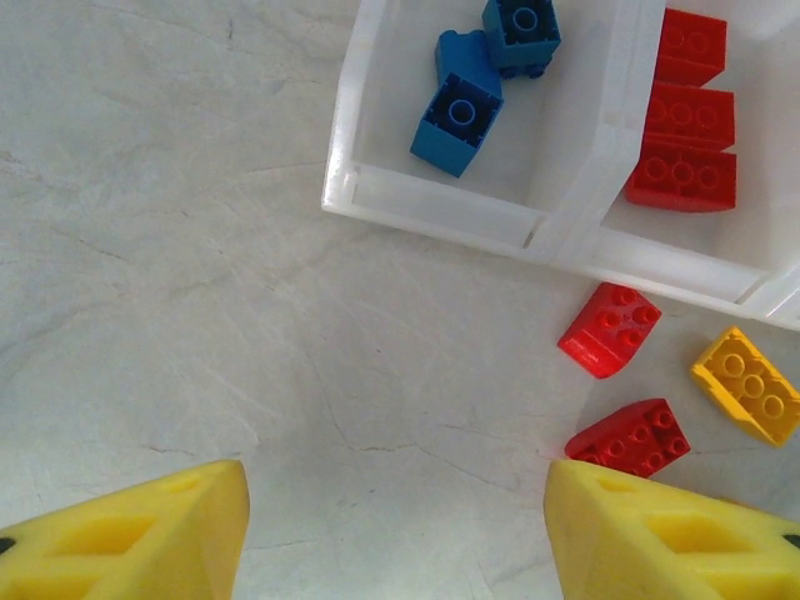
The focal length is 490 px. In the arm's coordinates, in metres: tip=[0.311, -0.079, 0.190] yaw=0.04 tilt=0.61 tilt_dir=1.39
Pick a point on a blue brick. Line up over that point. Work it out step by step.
Blue brick: pixel (523, 36)
Spot straight below the gripper: (347, 413)
Gap right in the image ~ 0.090 m
Gap up in the image ~ 0.197 m
Image right, in the arm's axes = (cos(yaw), sin(yaw)) = (cos(0.04), sin(0.04)) = (0.999, 0.040)
Image up, in the arm's axes = (-sin(yaw), cos(yaw)) = (-0.040, 0.999)
Move = gap right * image right + gap up * image up = 0.090 * (0.999, 0.040) + 0.197 * (-0.040, 0.999) = (0.082, 0.200) m
Target = tip + move = (0.311, -0.079) + (0.082, 0.200) = (0.393, 0.121) m
Length of the move = sqrt(0.082**2 + 0.200**2) = 0.216 m
Lined up before moving (within 0.02 m)? 0.216 >= 0.02, so no
